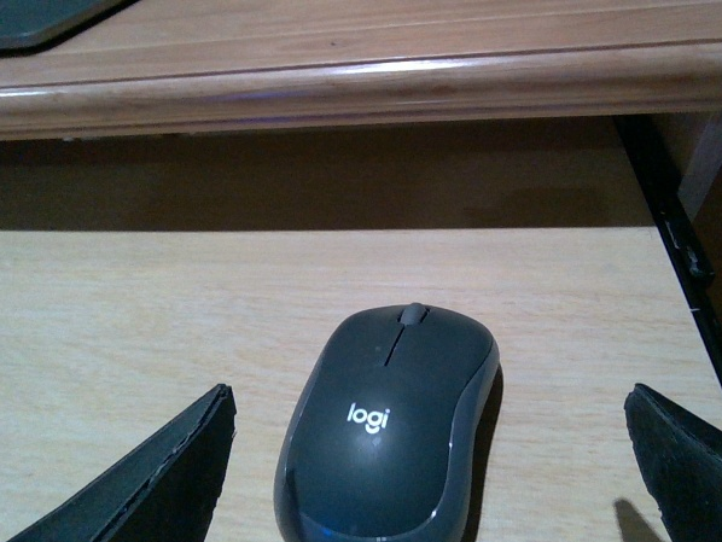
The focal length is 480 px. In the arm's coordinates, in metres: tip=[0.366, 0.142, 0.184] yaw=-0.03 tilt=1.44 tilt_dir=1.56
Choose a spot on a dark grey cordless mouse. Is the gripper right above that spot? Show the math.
Dark grey cordless mouse: at (389, 435)
Where the gripper would land: (434, 480)
Error right in the picture ≈ -0.010 m
Error up in the picture ≈ 0.010 m
Picture right, in the arm's axes = (cos(yaw), sin(yaw)) = (cos(-0.03), sin(-0.03)) = (1.000, -0.030)
Picture up, in the arm's axes = (-sin(yaw), cos(yaw)) = (0.030, 1.000)
Move = error right × picture right + error up × picture up = -0.010 × (1.000, -0.030) + 0.010 × (0.030, 1.000) = (-0.010, 0.010) m
New position = tip + move = (0.366, 0.142) + (-0.010, 0.010) = (0.356, 0.152) m
Distance to move = √((-0.010)² + 0.010²) = 0.014 m
Lined up (within 0.02 m)? 0.014 < 0.02, so yes
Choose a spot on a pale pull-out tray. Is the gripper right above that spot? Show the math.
Pale pull-out tray: at (145, 315)
Where the gripper would land: (434, 480)
Error right in the picture ≈ -0.126 m
Error up in the picture ≈ 0.100 m
Picture right, in the arm's axes = (cos(yaw), sin(yaw)) = (cos(-0.03), sin(-0.03)) = (1.000, -0.030)
Picture up, in the arm's axes = (-sin(yaw), cos(yaw)) = (0.030, 1.000)
Move = error right × picture right + error up × picture up = -0.126 × (1.000, -0.030) + 0.100 × (0.030, 1.000) = (-0.123, 0.104) m
New position = tip + move = (0.366, 0.142) + (-0.123, 0.104) = (0.243, 0.246) m
Distance to move = √((-0.123)² + 0.104²) = 0.161 m
Lined up (within 0.02 m)? 0.161 ≥ 0.02, so no
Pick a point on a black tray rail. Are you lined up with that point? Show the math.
Black tray rail: at (688, 266)
Where the gripper would land: (434, 480)
Error right in the picture ≈ 0.108 m
Error up in the picture ≈ 0.094 m
Picture right, in the arm's axes = (cos(yaw), sin(yaw)) = (cos(-0.03), sin(-0.03)) = (1.000, -0.030)
Picture up, in the arm's axes = (-sin(yaw), cos(yaw)) = (0.030, 1.000)
Move = error right × picture right + error up × picture up = 0.108 × (1.000, -0.030) + 0.094 × (0.030, 1.000) = (0.111, 0.091) m
New position = tip + move = (0.366, 0.142) + (0.111, 0.091) = (0.477, 0.233) m
Distance to move = √(0.111² + 0.091²) = 0.144 m
Lined up (within 0.02 m)? 0.144 ≥ 0.02, so no
